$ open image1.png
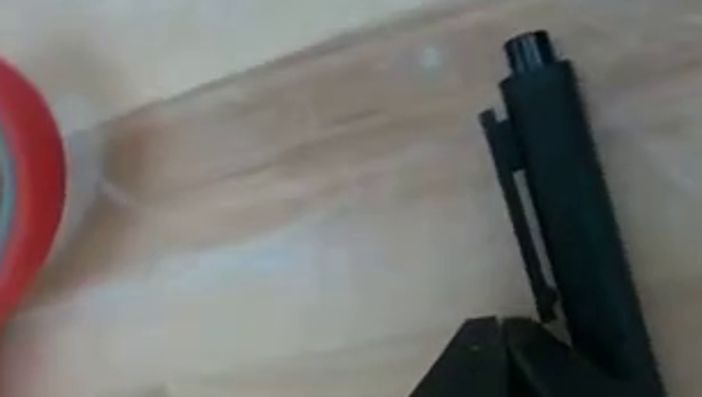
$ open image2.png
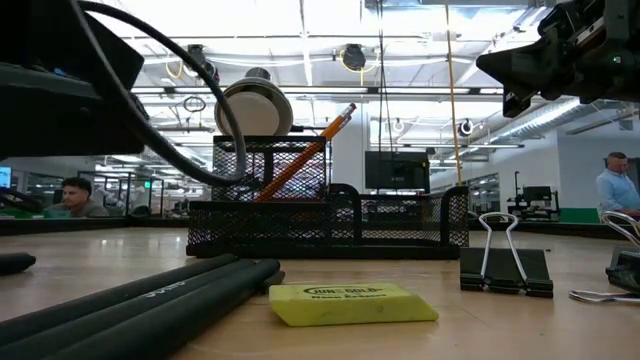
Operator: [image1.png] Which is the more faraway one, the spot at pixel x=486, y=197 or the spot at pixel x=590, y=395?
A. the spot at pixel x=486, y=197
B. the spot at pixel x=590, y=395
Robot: A
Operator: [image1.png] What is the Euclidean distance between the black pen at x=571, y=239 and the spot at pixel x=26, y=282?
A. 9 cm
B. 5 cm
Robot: A
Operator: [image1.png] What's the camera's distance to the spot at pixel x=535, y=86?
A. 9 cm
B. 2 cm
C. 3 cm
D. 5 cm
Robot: A
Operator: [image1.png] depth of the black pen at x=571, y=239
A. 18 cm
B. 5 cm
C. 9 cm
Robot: C
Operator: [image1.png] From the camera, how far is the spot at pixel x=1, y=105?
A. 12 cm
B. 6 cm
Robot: A
